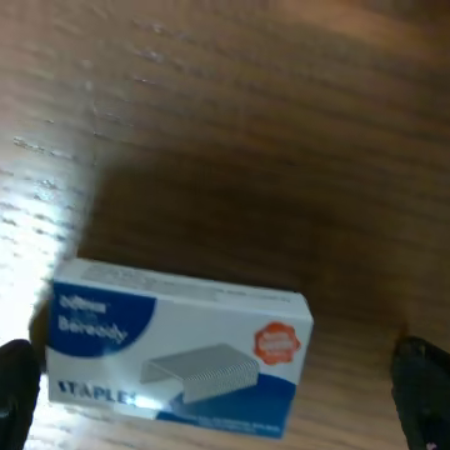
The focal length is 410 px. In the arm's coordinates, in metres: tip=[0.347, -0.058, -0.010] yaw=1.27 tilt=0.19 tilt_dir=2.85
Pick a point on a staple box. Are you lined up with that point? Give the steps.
Staple box: pixel (178, 356)
Going straight down, the gripper lands at: (209, 371)
Offset right in the picture ≈ -0.006 m
Offset up in the picture ≈ 0.012 m
Picture right, in the arm's axes = (cos(yaw), sin(yaw)) = (cos(1.27), sin(1.27)) = (0.296, 0.955)
Picture up, in the arm's axes = (-sin(yaw), cos(yaw)) = (-0.955, 0.296)
Move = offset right * picture right + offset up * picture up = -0.006 * (0.296, 0.955) + 0.012 * (-0.955, 0.296) = (-0.013, -0.002) m
Goal = tip + move = (0.347, -0.058) + (-0.013, -0.002) = (0.334, -0.060) m
Distance to move = sqrt((-0.013)^2 + (-0.002)^2) = 0.013 m
Lined up (within 0.02 m)? 0.013 < 0.02, so yes
